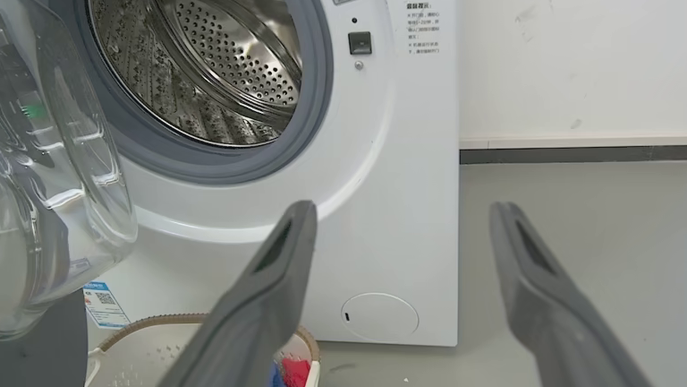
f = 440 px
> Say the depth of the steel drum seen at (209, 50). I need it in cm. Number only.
87.5
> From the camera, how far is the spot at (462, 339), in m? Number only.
0.703
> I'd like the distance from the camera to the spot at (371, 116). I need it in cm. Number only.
48.2
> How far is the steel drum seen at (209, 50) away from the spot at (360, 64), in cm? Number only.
52.3
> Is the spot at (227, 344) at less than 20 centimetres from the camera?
Yep
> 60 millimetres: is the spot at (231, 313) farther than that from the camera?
Yep
